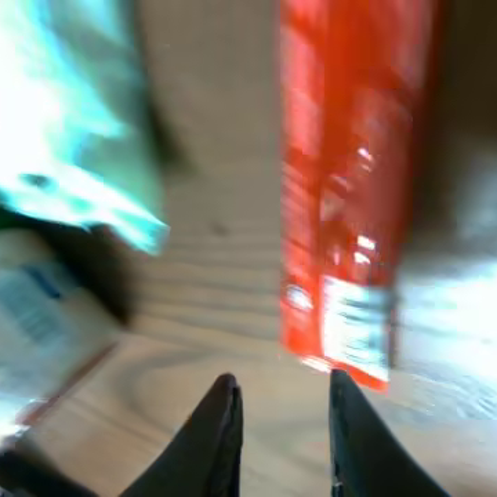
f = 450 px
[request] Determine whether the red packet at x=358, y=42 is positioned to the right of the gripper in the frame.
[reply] yep
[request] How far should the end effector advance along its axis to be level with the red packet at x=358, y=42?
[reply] 0.8 inches
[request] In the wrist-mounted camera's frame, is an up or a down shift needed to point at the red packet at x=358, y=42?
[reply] up
